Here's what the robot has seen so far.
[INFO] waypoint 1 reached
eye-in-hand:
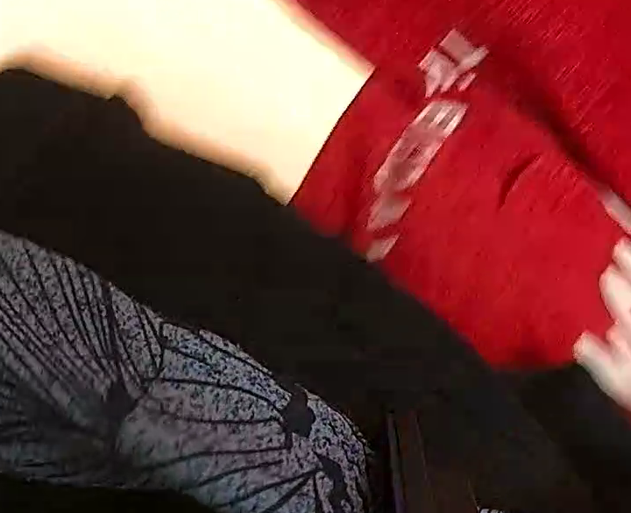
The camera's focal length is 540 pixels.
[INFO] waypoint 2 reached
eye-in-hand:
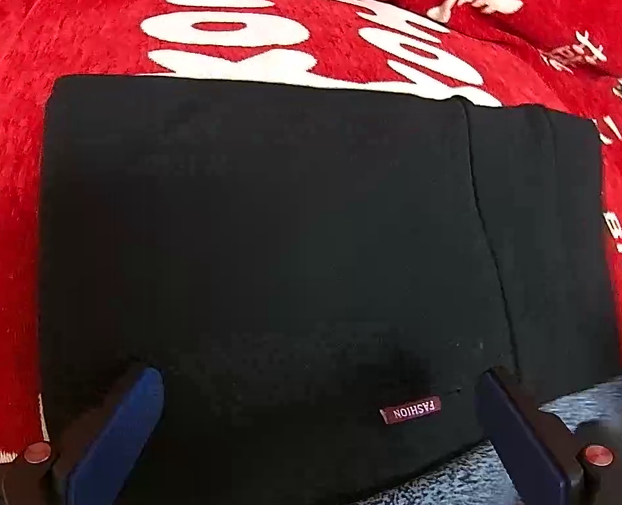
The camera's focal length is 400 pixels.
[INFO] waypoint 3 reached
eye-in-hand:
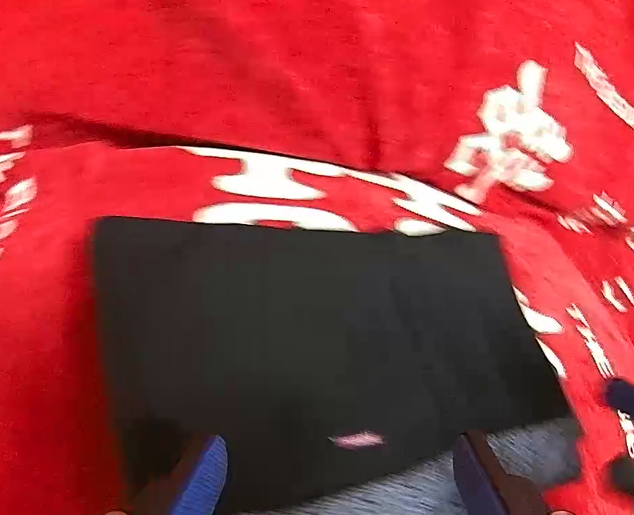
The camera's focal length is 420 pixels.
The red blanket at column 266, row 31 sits 0.323 m from the camera.
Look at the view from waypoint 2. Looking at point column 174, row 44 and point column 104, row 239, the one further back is point column 174, row 44.
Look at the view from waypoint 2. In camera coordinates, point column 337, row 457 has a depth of 0.117 m.
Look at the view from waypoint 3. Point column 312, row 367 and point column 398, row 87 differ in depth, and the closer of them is point column 312, row 367.
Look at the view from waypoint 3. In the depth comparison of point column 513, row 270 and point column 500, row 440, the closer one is point column 500, row 440.
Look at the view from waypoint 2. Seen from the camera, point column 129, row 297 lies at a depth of 0.116 m.
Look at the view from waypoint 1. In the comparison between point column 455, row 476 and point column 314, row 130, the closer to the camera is point column 455, row 476.
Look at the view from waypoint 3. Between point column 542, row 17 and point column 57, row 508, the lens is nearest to point column 57, row 508.
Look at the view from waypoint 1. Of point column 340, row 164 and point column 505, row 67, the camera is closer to point column 340, row 164.
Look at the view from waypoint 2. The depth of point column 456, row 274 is 0.157 m.
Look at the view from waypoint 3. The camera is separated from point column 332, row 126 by 0.412 m.
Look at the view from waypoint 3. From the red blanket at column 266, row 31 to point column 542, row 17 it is 0.353 m.
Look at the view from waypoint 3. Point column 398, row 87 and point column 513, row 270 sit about 0.248 m from each other.
